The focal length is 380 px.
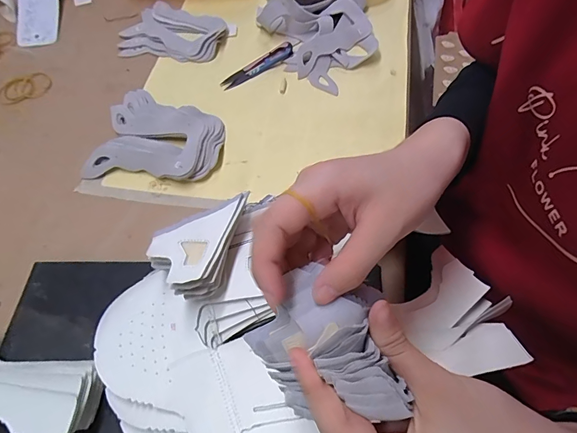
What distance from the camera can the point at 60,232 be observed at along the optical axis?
14.96 inches

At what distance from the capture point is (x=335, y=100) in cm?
44.5

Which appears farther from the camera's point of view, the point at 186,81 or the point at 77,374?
the point at 186,81

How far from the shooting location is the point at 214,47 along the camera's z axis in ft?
1.608

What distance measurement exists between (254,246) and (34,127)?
1.291 feet

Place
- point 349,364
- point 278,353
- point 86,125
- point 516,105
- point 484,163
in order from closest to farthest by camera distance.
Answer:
point 349,364 < point 278,353 < point 516,105 < point 484,163 < point 86,125

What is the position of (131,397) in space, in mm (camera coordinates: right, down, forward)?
(-105, 122, 259)

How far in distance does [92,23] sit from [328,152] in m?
0.381

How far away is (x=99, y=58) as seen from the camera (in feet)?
1.624

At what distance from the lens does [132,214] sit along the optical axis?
15.28 inches

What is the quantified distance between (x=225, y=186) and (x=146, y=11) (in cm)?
30.2

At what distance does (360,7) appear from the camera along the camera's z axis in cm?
49.9

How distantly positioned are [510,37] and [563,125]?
0.244ft

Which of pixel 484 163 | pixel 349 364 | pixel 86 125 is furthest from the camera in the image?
pixel 86 125

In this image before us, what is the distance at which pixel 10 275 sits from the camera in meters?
0.361

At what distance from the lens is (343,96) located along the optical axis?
17.61 inches

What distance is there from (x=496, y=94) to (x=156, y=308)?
11.95 inches

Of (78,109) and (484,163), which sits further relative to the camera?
(78,109)

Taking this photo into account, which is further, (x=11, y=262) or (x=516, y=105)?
(x=11, y=262)

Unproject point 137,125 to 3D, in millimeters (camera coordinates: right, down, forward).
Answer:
(-169, -102, 430)

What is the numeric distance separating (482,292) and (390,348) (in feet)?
0.509

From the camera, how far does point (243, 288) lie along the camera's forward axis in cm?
28.7

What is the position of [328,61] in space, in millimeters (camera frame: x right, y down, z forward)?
(51, -193, 470)
